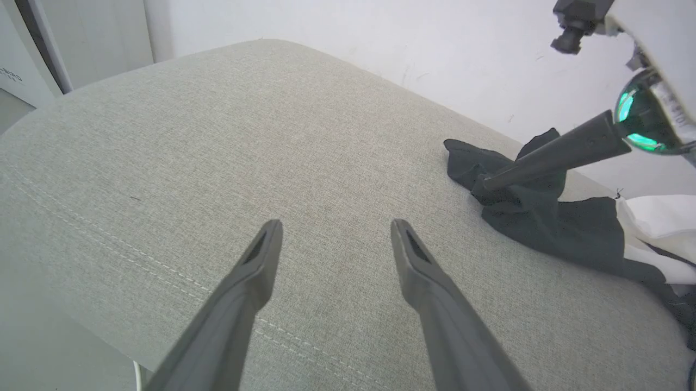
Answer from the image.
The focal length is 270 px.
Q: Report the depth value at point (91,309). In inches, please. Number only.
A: 7.4
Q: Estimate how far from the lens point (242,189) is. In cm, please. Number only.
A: 22.2
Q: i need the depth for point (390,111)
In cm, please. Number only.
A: 36.7
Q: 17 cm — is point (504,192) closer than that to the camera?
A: no
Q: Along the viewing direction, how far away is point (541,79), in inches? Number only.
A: 21.3
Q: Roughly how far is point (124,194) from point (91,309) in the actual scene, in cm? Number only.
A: 8.7
